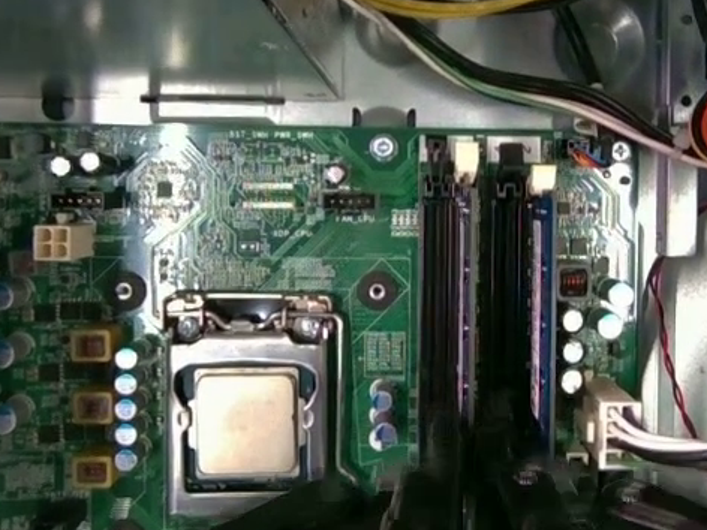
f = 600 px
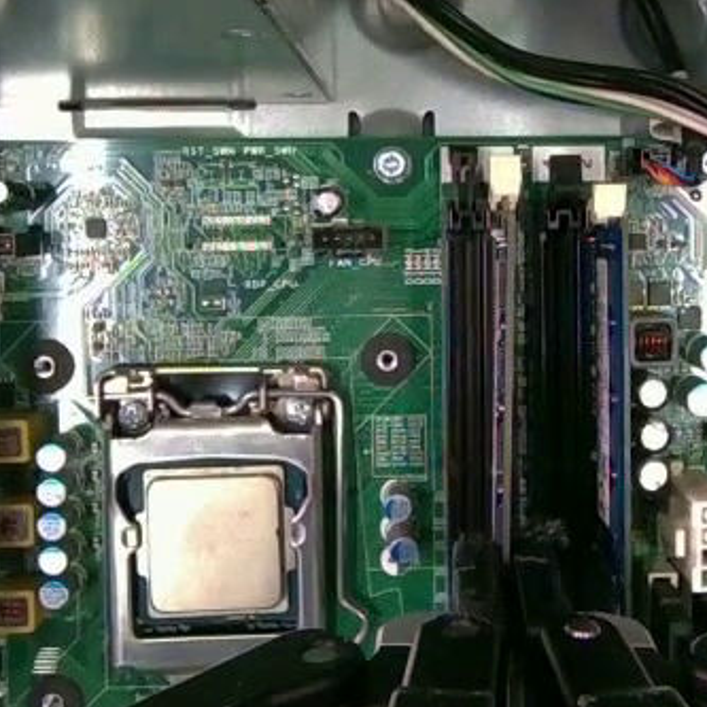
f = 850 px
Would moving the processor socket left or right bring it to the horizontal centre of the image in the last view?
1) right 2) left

1)

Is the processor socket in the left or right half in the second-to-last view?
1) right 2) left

2)

